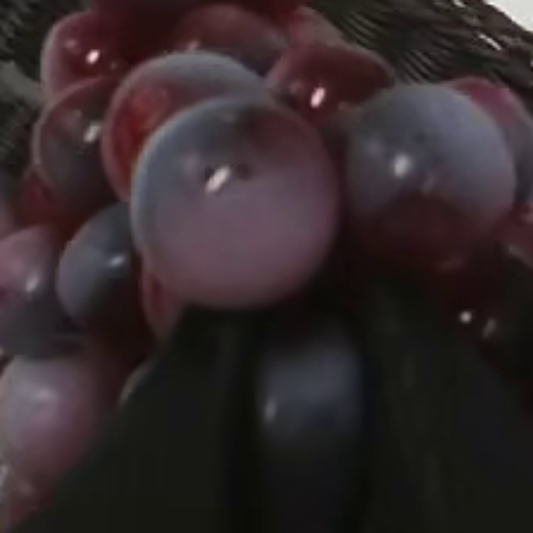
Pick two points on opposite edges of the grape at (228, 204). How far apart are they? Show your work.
Actual size ≈ 1.9 cm
Edge pixels: (133, 233), (336, 172)
Size in pixels = sqrt((336 - 133)^2 + (233 - 172)^2) = 212 px
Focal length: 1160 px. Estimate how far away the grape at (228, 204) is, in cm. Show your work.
Distance = focal length * actual size / size in pixels = 1160 * 1.9 / 212 = 10.4 cm
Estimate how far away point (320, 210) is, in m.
0.11
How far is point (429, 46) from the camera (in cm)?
41.7
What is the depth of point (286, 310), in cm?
11.0
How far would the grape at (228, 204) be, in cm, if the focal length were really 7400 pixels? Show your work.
Distance = focal length * actual size / size in pixels = 7400 * 1.9 / 212 = 66.3 cm
